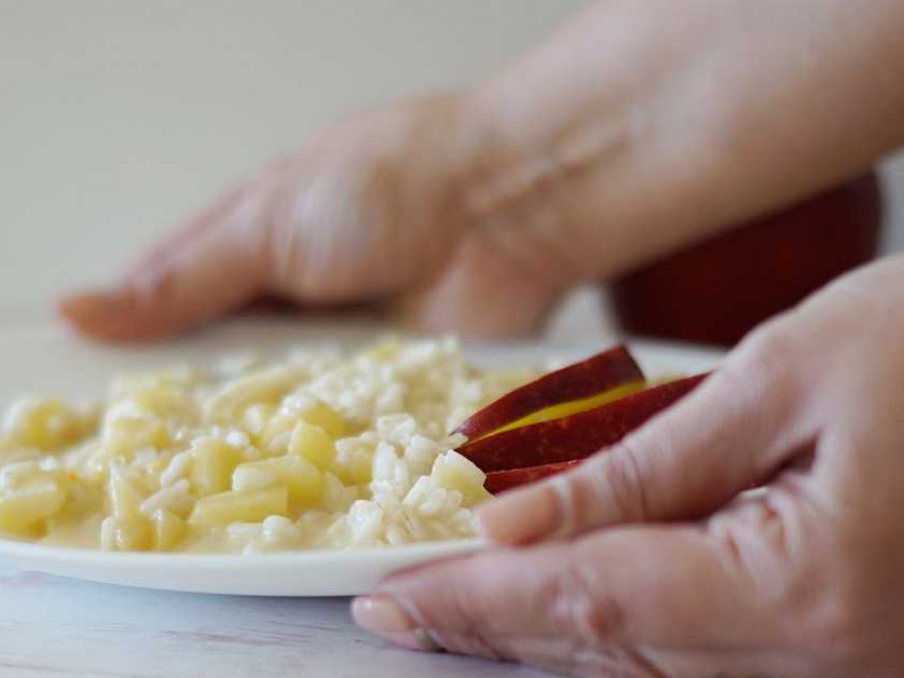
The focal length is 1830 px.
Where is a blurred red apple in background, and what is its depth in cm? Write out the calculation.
Position in the image: (752, 267)
Endpoints: (621, 325), (879, 212)
Apparent span = sqrt((879 - 621)^2 + (325 - 212)^2) = 282 px
Real span ≈ 8.3 cm
Distance from the camera = focal length * real span / apparent span = 1830 * 8.3 / 282 = 53.9 cm
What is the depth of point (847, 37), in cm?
46.9
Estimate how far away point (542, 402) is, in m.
0.383
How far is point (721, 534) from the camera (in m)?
0.311
